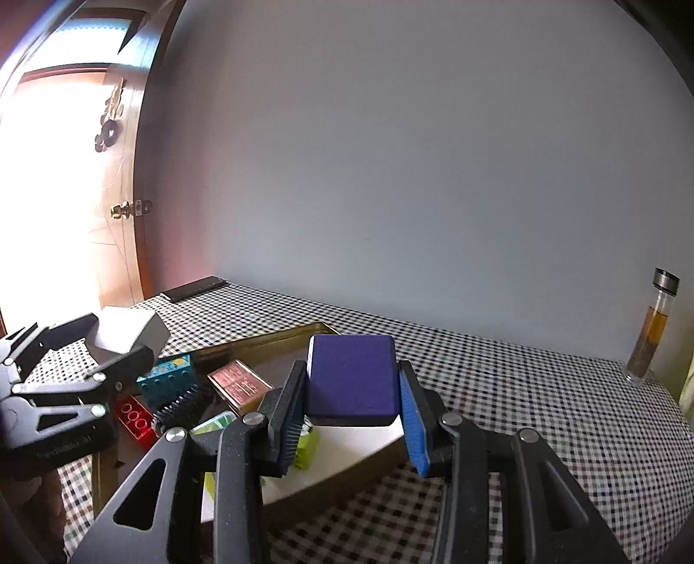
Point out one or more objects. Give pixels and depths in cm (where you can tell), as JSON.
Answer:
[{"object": "pink patterned box", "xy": [239, 384], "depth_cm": 20.4}, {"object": "teal brick", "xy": [167, 378], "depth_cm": 18.3}, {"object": "glass bottle", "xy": [651, 330]}, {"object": "purple block", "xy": [352, 378], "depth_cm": 10.3}]

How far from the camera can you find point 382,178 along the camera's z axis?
425 millimetres

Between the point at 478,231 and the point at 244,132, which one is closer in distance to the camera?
the point at 478,231

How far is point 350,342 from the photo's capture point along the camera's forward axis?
11.2 centimetres

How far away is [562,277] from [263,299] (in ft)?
1.822

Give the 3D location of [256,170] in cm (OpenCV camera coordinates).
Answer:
(-20.9, -28.3, 51.6)

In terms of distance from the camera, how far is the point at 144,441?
0.137 metres

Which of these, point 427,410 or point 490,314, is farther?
point 490,314

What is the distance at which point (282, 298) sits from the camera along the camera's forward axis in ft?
1.659

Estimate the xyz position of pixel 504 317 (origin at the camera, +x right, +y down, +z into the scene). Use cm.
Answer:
(27.0, 3.5, 41.0)

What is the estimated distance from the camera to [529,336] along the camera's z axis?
1.307 feet

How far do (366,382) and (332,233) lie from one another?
0.423 m

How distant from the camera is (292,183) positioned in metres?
0.493

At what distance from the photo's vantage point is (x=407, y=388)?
94 millimetres

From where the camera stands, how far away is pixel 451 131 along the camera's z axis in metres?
0.353

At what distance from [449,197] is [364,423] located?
396 mm

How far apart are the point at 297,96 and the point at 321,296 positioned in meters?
0.431

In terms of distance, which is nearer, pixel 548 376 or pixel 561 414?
pixel 561 414
